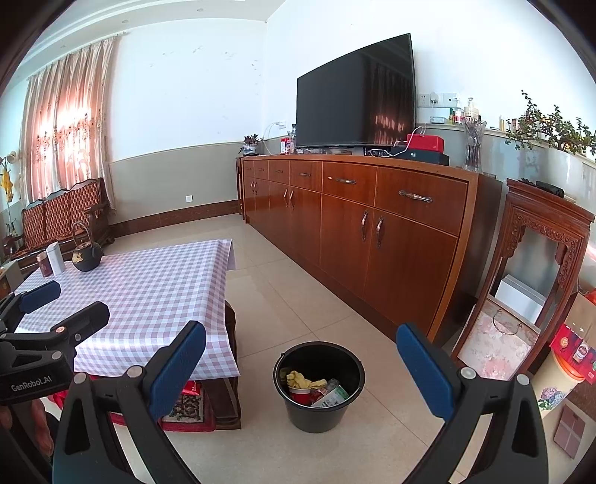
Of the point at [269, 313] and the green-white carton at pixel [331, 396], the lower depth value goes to the green-white carton at pixel [331, 396].
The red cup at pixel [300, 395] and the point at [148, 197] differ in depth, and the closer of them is the red cup at pixel [300, 395].
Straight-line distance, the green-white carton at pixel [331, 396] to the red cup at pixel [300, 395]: 9.5 cm.
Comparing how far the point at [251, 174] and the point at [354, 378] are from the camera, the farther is the point at [251, 174].
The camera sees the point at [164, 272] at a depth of 60.9 cm.
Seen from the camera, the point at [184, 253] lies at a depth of 73.2 cm.
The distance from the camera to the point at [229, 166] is 274.7 cm.
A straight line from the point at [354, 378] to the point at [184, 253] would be 68.9 cm long.
